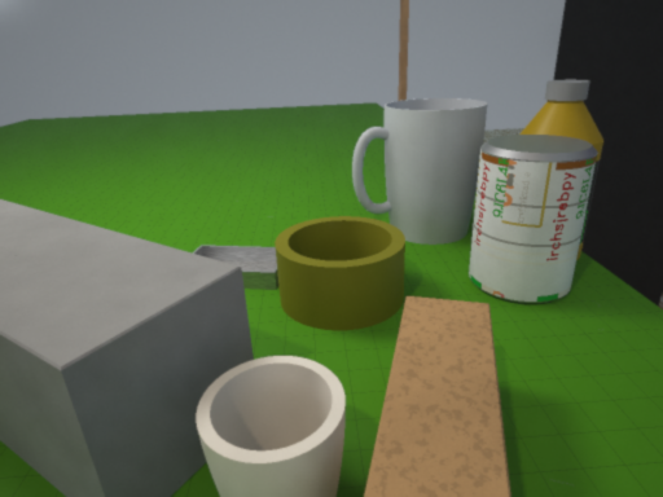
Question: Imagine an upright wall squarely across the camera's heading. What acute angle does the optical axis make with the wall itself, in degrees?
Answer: 66

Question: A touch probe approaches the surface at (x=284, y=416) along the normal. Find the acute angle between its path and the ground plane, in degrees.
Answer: 7

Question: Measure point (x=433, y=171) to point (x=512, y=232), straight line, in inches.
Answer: 4.4

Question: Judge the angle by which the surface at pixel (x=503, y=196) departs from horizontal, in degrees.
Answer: 90

